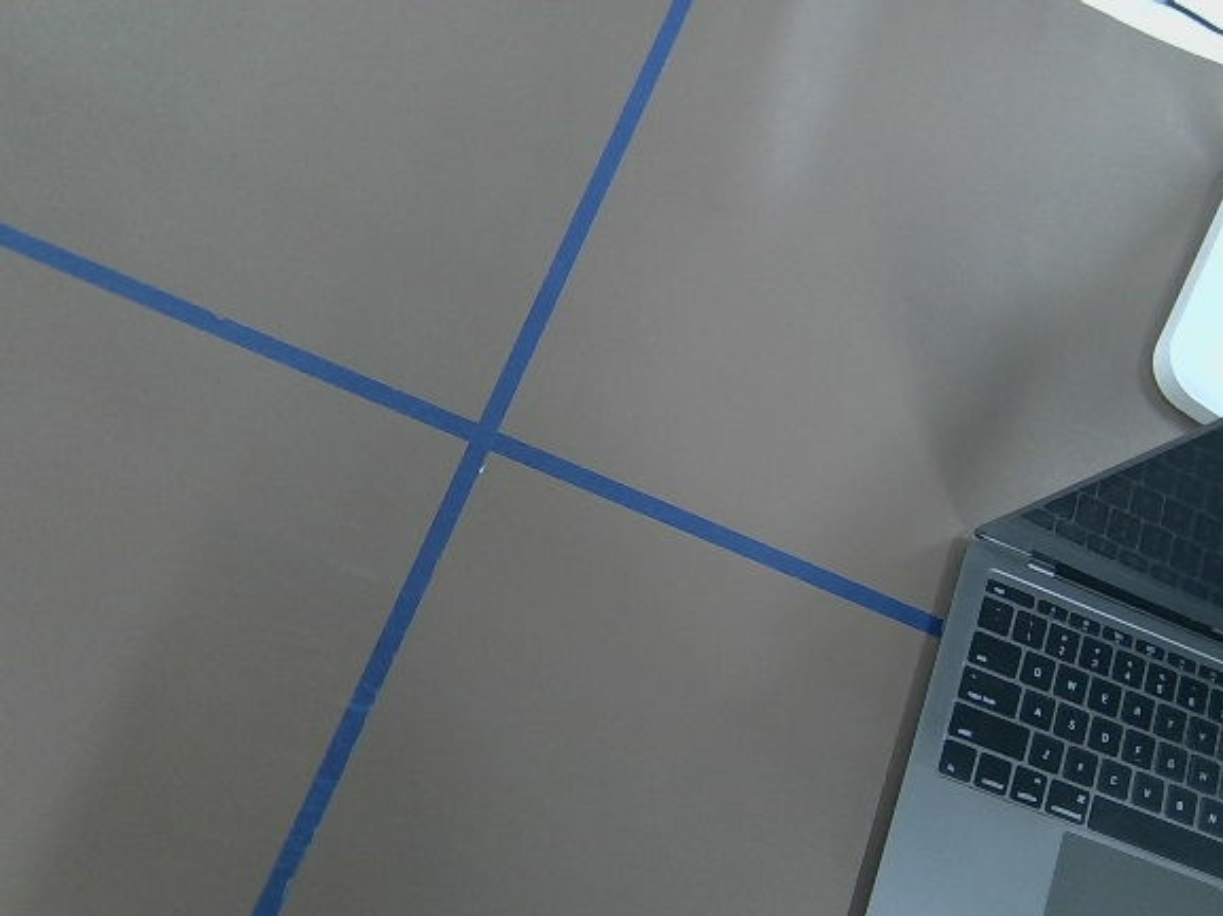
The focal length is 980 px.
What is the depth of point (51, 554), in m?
0.43
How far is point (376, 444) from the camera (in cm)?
46.4
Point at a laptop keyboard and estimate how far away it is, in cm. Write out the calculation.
Pixel: (1086, 721)
Edges: (1136, 846), (1205, 662)
Apparent span = sqrt((1205 - 1136)^2 + (846 - 662)^2) = 197 px
Actual span: about 10.3 cm
Depth = focal length * actual span / apparent span = 980 * 10.3 / 197 = 51.2 cm
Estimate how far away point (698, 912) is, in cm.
44.8
